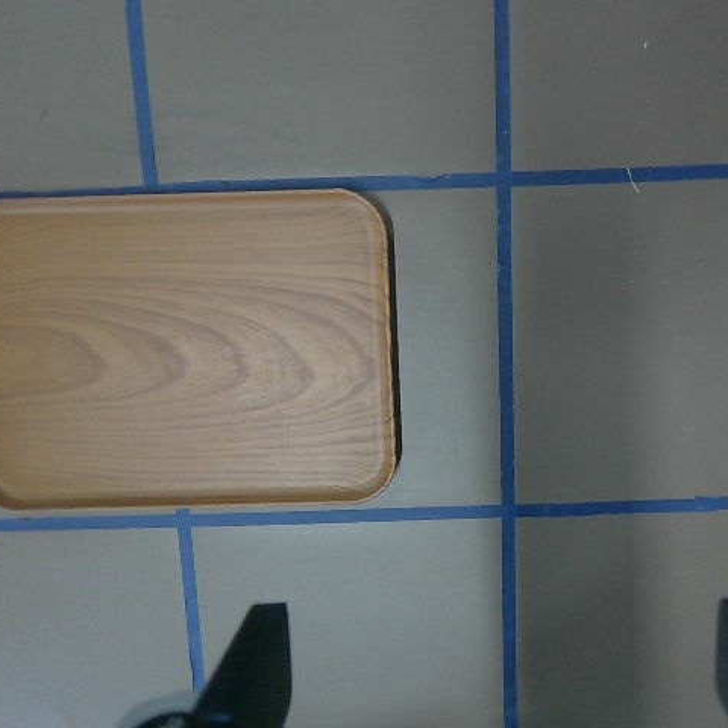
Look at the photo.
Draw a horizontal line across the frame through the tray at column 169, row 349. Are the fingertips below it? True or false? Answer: true
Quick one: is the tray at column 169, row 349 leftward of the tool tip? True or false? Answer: true
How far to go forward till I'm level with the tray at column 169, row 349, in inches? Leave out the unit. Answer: 13.6
